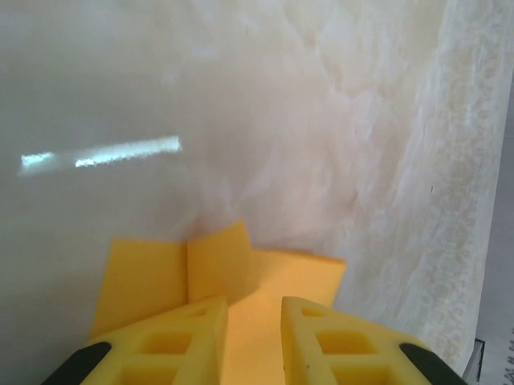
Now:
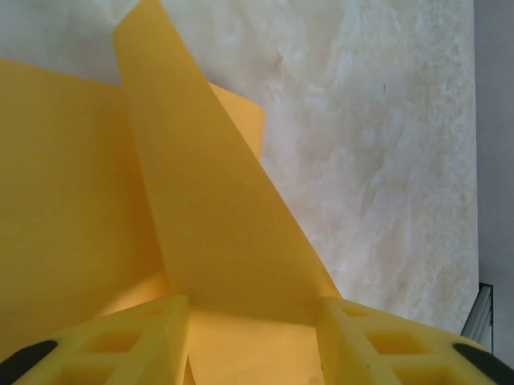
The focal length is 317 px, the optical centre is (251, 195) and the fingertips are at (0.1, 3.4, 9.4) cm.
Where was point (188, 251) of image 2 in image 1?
out of view
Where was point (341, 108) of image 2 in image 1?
[396, 223]
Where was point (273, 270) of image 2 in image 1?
out of view
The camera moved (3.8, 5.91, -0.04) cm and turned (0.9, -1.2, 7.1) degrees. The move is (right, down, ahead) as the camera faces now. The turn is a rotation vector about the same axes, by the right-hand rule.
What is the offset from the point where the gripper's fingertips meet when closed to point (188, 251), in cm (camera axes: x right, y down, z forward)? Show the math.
Same point in image 1: out of view, so can't triangulate
Depth ≈ 8.9 cm
Right of the camera = (x - centre x) · depth / focal length = (188 - 251) · 8.9 / 317 = -1.8 cm
Down from the camera = (y - centre y) · depth / focal length = (251 - 195) · 8.9 / 317 = 1.6 cm
From the fingertips = (right, down, depth) - fingertips = (-1.8, 1.6, 8.9) - (0.1, 3.4, 9.4) = (-1.9, -1.8, -0.5) cm
Between the fingers? no
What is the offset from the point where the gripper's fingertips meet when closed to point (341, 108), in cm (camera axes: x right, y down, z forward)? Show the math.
Same point in image 1: (396, 223)
Lens distortion: small
Corrected for the turn = (396, 223) rotated by (-0.9, 1.2, -7.1) degrees = (407, 210)
Disparity in y = 210 - 108 = 102 px
Pixels from centre = 210 - 195 = 15 px
Depth = (focal length · move down - pixels from centre · move ahead) / disparity = (317 · 5.91 - 15 · (-0.04)) / 102 = (1873.47 - (-0.6)) / 102 = 1874.07 / 102 = 18.4 cm
Right of the camera = (x - centre x) · depth / focal length = (341 - 251) · 18.4 / 317 = 5.2 cm
Down from the camera = (y - centre y) · depth / focal length = (108 - 195) · 18.4 / 317 = -5.0 cm
From the fingertips = (right, down, depth) - fingertips = (5.2, -5.0, 18.4) - (0.1, 3.4, 9.4) = (5.1, -8.4, 9.0) cm
Between the fingers? no
